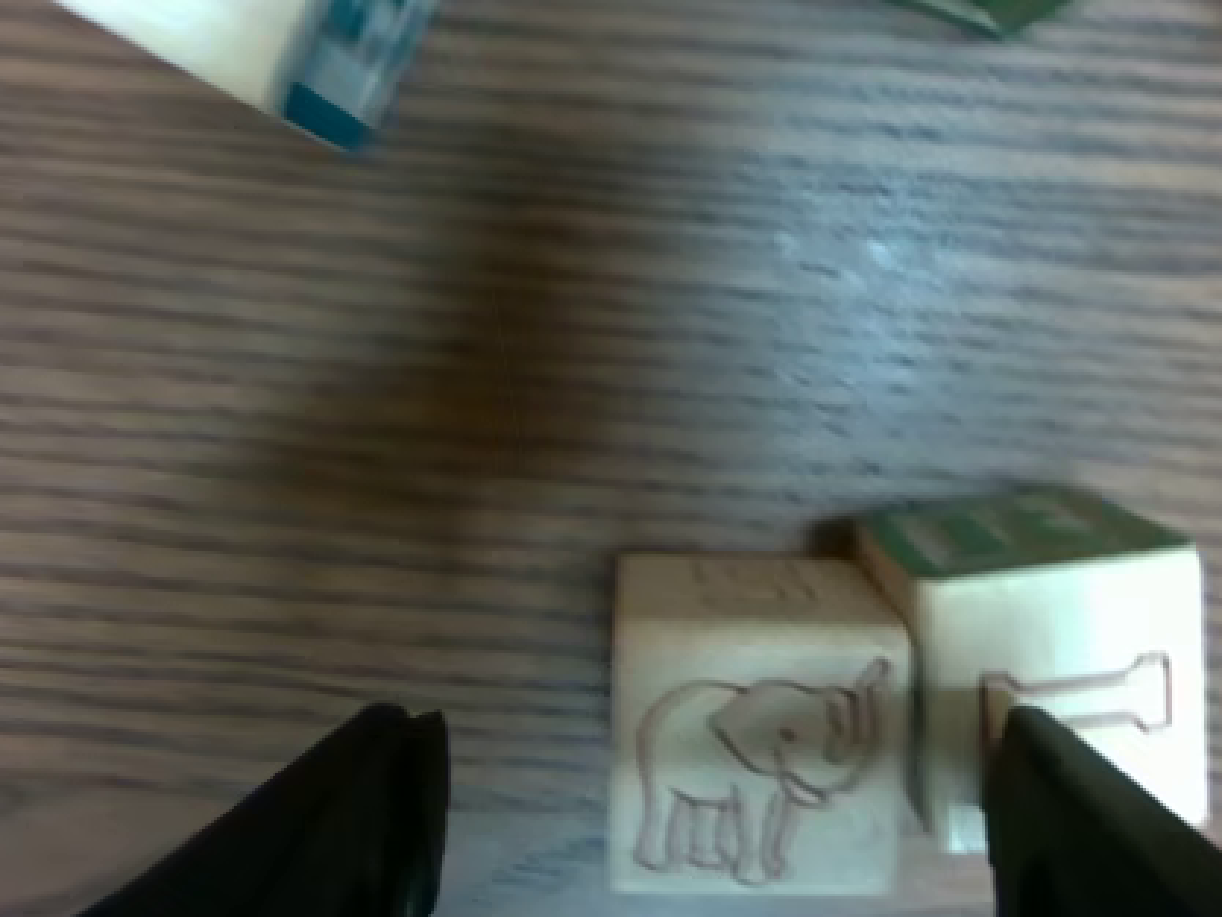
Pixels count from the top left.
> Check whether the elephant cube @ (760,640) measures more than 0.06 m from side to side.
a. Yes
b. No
b
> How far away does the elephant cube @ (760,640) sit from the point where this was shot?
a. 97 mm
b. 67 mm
a
